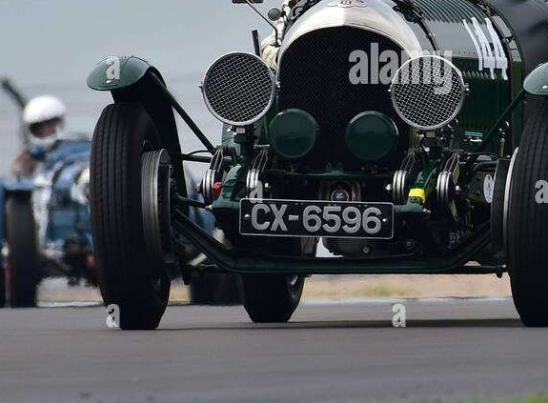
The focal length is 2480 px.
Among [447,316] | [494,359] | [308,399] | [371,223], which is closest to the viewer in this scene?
[308,399]

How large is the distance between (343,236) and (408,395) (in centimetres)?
433

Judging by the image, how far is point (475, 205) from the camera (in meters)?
12.6

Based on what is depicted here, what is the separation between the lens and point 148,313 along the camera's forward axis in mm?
12765

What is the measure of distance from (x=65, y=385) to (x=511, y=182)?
3.65m

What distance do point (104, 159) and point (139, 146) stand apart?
197mm

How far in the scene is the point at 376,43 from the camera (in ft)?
41.5

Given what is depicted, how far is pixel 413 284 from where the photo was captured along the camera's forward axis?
26038 millimetres

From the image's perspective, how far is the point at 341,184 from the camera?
1270 cm

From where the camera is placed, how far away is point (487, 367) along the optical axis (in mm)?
9140

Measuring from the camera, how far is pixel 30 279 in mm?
19216

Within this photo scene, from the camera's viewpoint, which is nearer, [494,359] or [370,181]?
[494,359]

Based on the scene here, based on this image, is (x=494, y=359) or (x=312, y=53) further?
(x=312, y=53)

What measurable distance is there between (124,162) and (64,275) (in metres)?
7.51

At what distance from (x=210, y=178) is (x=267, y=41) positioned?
1184 millimetres

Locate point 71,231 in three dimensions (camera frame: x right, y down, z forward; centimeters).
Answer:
(-160, 23, 1971)

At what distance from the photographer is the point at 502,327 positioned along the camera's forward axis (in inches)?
497

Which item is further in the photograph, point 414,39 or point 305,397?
point 414,39

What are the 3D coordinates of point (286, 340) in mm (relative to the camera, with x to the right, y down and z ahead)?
(58, 648, 11605)

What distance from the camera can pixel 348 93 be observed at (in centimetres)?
1277

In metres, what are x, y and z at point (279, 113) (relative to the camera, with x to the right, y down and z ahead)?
(0.03, -0.45, 12.76)

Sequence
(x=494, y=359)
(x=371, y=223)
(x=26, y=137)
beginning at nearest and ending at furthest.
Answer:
(x=494, y=359), (x=371, y=223), (x=26, y=137)

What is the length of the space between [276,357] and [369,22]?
299 cm
